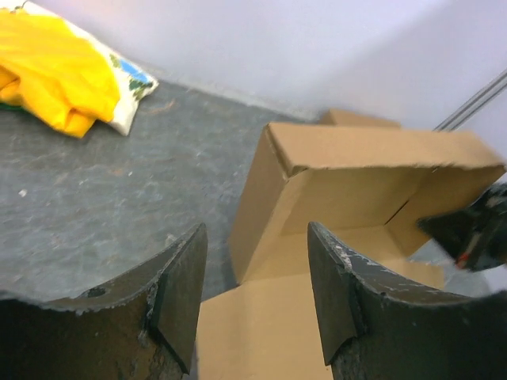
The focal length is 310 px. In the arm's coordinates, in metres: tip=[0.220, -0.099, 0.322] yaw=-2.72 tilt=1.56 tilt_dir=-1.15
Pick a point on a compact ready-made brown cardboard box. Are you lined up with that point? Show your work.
Compact ready-made brown cardboard box: at (365, 181)
Spot straight below the gripper: (149, 353)
Error right in the image ≈ 0.182 m
Error up in the image ≈ 0.159 m
Image right, in the arm's axes = (cos(yaw), sin(yaw)) = (cos(-2.72), sin(-2.72)) = (-0.912, -0.409)
Image up, in the arm's axes = (-sin(yaw), cos(yaw)) = (0.409, -0.912)
Move = error right · image right + error up · image up = 0.182 · (-0.912, -0.409) + 0.159 · (0.409, -0.912) = (-0.101, -0.219) m
New position = tip + move = (0.220, -0.099) + (-0.101, -0.219) = (0.119, -0.318) m
Distance to move = √((-0.101)² + (-0.219)²) = 0.241 m
Lined up (within 0.02 m)? 0.241 ≥ 0.02, so no
